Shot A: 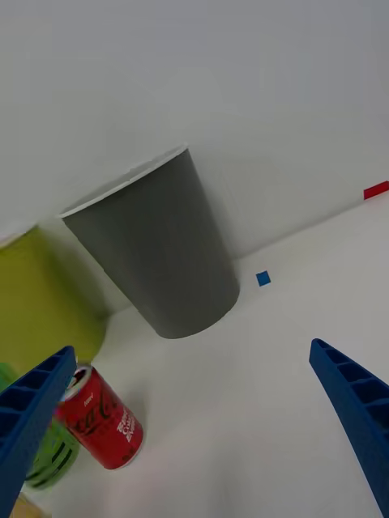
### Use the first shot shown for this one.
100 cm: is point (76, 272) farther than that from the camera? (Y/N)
N

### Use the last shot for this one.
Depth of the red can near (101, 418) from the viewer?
28.6 cm

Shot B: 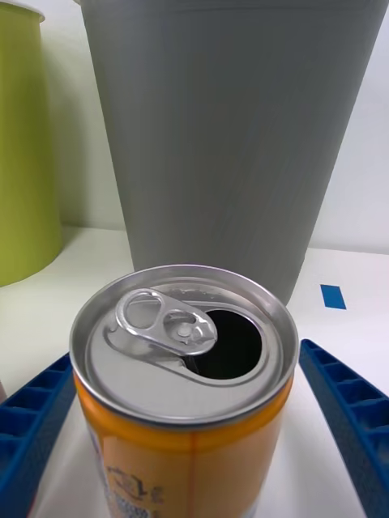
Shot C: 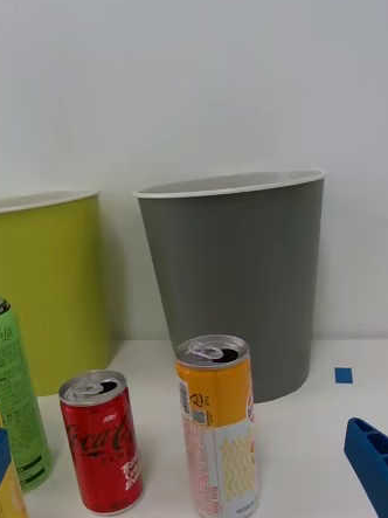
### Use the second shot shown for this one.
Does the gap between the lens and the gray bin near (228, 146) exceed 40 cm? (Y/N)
N

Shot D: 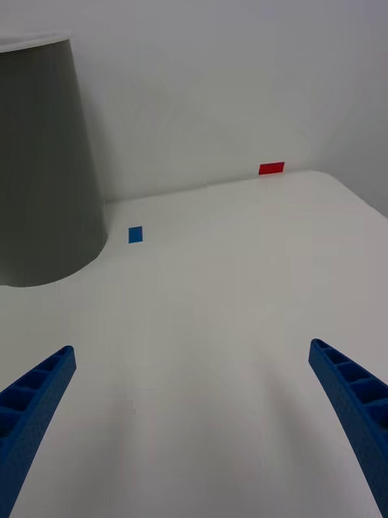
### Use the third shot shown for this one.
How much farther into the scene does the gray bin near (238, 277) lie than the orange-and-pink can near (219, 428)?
14.0 cm

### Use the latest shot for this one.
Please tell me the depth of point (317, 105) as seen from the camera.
49.2 cm

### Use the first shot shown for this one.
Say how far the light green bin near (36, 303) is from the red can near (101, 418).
24.2 cm

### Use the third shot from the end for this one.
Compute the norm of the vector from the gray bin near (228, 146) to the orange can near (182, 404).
15.6 cm

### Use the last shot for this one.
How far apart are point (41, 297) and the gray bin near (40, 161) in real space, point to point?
15.0 cm

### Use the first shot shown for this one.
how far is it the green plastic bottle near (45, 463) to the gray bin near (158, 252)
25.8 cm

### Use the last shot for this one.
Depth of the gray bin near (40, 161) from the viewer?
29.6 cm

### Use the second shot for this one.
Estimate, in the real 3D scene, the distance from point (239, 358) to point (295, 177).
16.2 cm

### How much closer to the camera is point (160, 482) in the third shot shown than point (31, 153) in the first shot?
14.3 cm

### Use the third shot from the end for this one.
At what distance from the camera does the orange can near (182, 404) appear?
5.9 cm

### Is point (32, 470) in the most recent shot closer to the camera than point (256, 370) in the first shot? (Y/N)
Y

